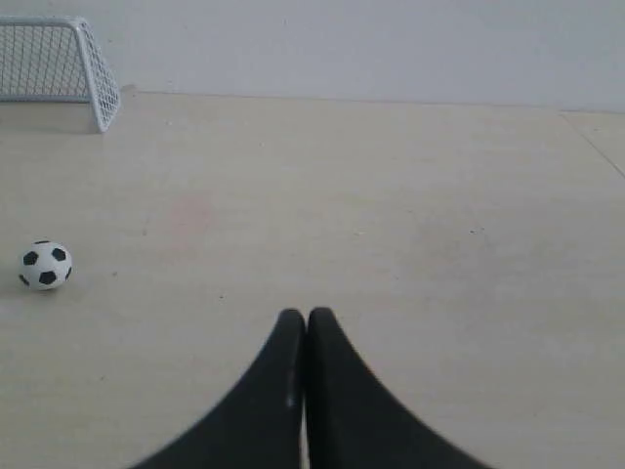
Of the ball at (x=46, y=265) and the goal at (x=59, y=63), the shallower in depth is the ball.
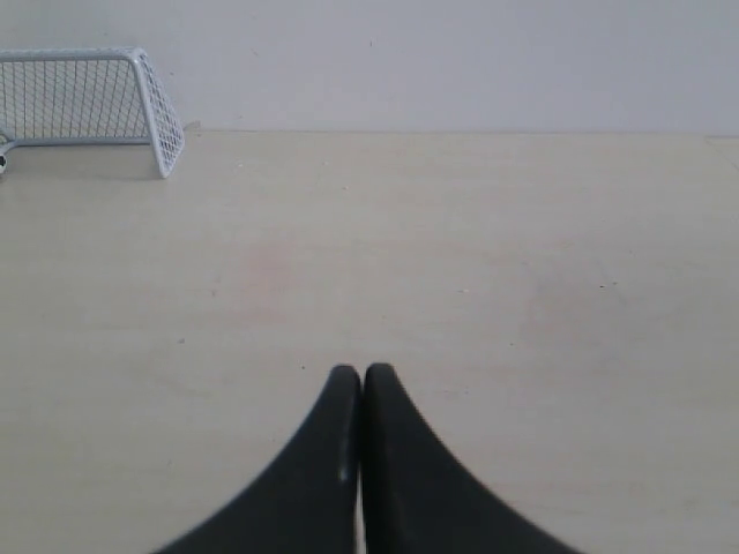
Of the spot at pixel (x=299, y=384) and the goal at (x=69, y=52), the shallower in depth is the spot at pixel (x=299, y=384).
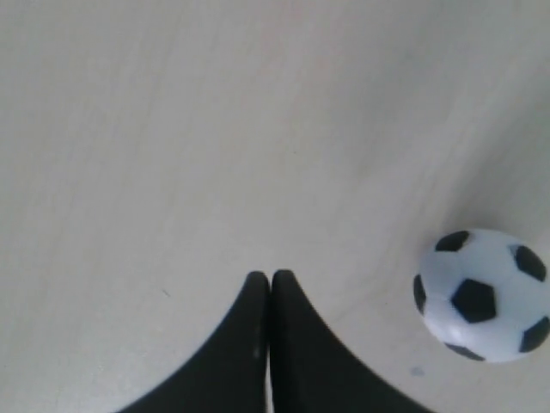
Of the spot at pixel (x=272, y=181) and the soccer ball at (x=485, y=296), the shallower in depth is the soccer ball at (x=485, y=296).
